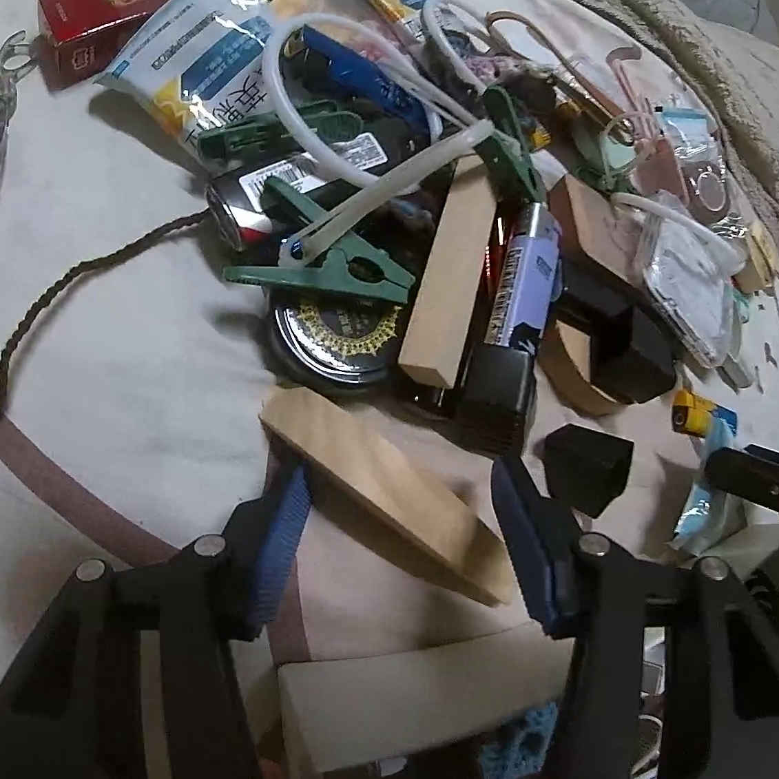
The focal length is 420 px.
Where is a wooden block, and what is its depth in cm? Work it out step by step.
Location: (358, 460)
Endpoints: (376, 516), (416, 467)
Span in the image = √((416 − 376)² + (516 − 467)²) = 63 px
Physical span ≈ 1.6 cm
Distance from the camera = focal length × physical span ÷ span in the image = 420 × 1.6 ÷ 63 = 10.7 cm
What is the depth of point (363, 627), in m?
0.107
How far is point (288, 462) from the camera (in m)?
0.109
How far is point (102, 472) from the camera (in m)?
0.089
